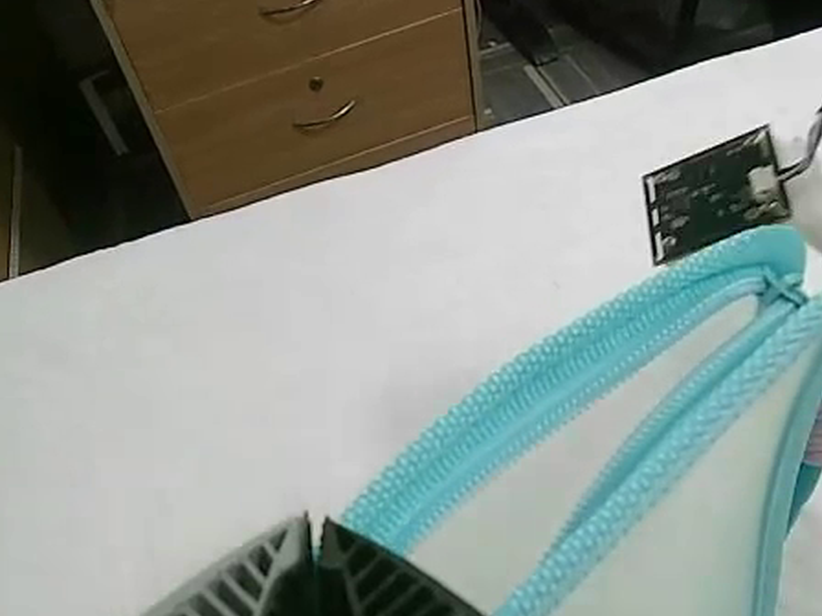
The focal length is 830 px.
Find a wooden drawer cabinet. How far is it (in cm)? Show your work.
Pixel: (305, 57)
Edges: (127, 74), (470, 74)
Apparent size = 470 - 127 = 343 px
Physical size ≈ 67.4 cm
Depth = focal length * physical size / apparent size = 830 * 67.4 / 343 = 163.1 cm
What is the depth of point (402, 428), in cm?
47.8
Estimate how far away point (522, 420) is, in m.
0.148
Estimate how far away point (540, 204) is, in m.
0.575
